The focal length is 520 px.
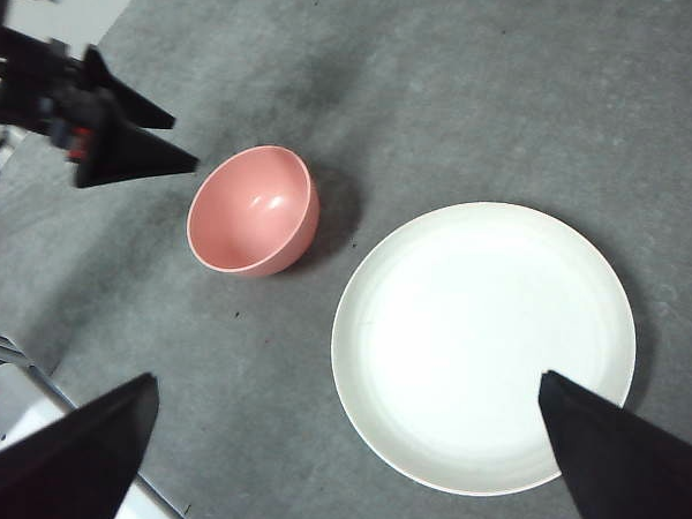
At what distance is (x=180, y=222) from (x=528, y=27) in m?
0.382

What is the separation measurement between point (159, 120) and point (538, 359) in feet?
1.200

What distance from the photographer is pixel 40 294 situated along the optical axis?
57.7 centimetres

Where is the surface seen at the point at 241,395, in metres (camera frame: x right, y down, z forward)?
(-0.086, 0.112, 0.427)

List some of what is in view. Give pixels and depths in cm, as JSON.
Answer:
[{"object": "empty plate", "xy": [483, 347], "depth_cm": 36.5}, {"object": "bowl", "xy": [253, 211], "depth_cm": 48.7}]

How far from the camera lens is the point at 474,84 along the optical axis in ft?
1.530

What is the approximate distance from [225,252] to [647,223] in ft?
1.082

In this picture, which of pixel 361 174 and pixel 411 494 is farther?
pixel 361 174

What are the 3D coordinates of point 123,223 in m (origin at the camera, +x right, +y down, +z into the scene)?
(-0.243, -0.040, 0.574)

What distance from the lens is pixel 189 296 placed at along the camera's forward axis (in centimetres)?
49.3

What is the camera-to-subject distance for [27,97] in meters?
0.345

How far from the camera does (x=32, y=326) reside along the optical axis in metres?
0.560

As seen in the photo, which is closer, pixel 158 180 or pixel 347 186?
pixel 347 186

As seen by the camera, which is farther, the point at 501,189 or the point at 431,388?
the point at 501,189

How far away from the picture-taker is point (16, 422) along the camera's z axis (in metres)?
0.510

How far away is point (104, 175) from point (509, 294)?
30.3 cm

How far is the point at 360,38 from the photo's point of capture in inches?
21.64

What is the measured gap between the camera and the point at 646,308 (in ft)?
1.116
